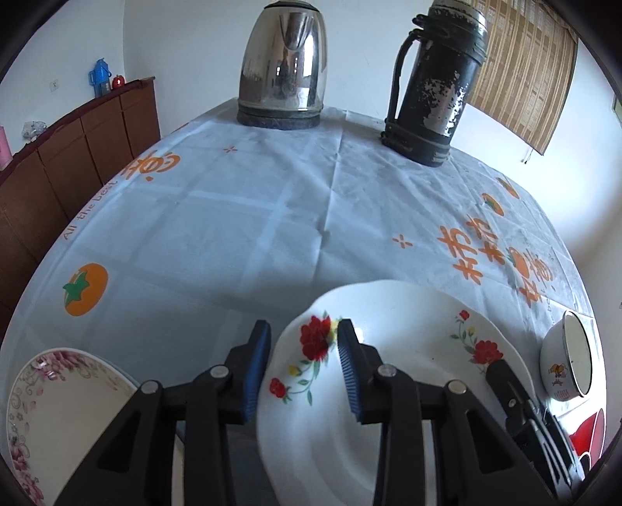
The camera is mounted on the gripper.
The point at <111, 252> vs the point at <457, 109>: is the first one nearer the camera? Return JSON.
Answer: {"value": true}
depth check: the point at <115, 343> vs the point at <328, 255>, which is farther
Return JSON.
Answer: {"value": "point at <328, 255>"}
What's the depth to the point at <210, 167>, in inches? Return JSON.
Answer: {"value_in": 10}
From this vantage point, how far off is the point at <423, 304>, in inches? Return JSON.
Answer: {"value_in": 6}
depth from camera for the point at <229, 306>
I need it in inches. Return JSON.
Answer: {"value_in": 6}
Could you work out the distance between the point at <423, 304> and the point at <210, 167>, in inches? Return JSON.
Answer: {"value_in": 10}
